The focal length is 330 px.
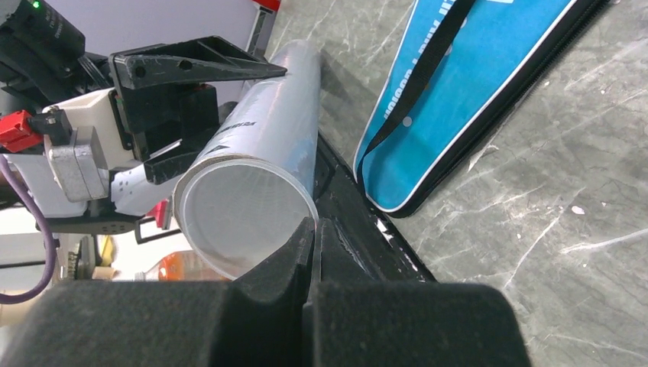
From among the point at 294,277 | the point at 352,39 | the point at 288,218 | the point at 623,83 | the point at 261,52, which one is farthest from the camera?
the point at 261,52

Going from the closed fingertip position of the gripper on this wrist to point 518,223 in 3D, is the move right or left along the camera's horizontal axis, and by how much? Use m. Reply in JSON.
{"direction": "right", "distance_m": 0.157}

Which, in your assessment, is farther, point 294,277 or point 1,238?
point 1,238

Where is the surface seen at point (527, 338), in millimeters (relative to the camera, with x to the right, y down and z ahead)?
(154, 122, 256)

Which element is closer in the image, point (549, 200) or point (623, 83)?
point (623, 83)

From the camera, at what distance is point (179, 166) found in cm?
28.8

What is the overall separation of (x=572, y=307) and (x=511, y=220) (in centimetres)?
7.2

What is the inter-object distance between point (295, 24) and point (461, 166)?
411mm

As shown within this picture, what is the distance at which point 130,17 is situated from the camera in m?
0.57

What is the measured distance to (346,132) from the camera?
1.470ft

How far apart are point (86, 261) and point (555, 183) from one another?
3.08 m

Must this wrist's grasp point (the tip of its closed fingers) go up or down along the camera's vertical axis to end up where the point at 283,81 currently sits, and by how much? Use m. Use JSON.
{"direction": "up", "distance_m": 0.100}

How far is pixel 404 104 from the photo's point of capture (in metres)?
0.34

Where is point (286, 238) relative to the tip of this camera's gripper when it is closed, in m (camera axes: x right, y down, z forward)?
(-0.016, 0.010, 0.020)

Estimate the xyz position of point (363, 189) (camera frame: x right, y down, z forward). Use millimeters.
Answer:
(38, 8, 382)

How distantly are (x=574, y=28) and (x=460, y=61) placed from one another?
86mm

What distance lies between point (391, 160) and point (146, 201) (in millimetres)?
388

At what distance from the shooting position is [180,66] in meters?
0.25

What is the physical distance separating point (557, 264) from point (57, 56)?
1.367 feet

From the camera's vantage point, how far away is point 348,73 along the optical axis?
44.7 cm

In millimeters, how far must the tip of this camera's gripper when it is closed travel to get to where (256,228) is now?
38

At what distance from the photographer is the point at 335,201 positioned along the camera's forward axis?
46.0 centimetres

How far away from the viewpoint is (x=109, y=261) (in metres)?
2.60

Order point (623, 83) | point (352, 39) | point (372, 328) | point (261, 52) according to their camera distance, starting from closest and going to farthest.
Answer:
point (372, 328) → point (623, 83) → point (352, 39) → point (261, 52)

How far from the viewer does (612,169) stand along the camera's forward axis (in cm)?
21.7

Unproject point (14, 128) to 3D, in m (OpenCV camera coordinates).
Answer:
(-0.188, -0.032, 0.196)
